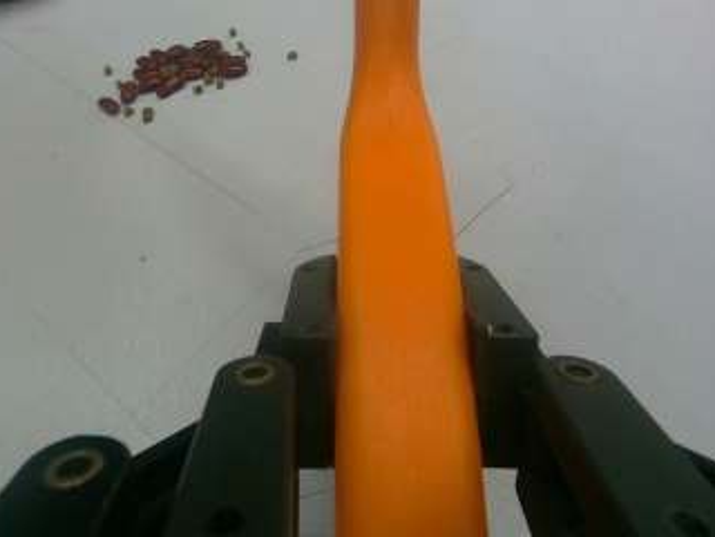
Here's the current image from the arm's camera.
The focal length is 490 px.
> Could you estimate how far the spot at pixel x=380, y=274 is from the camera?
The spot at pixel x=380, y=274 sits 8.9 cm from the camera.
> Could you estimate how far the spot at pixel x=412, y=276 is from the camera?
The spot at pixel x=412, y=276 sits 8.8 cm from the camera.
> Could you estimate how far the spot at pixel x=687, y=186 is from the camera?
The spot at pixel x=687, y=186 sits 21.9 cm from the camera.
